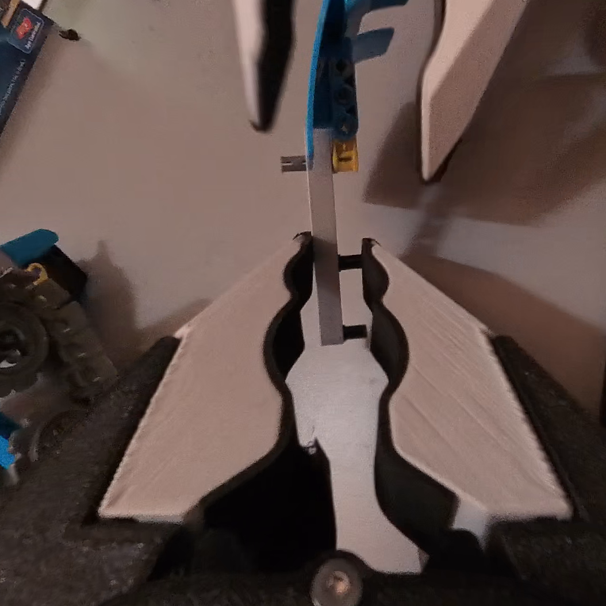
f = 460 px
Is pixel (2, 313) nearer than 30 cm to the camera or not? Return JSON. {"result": true}
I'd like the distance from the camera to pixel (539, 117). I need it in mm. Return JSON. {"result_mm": 150}
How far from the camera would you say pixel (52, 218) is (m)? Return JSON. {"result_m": 0.316}
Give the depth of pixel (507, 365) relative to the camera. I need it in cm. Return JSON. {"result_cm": 8.4}
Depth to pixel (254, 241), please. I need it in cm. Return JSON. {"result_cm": 21.1}
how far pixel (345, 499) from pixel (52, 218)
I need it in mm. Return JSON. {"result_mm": 266}
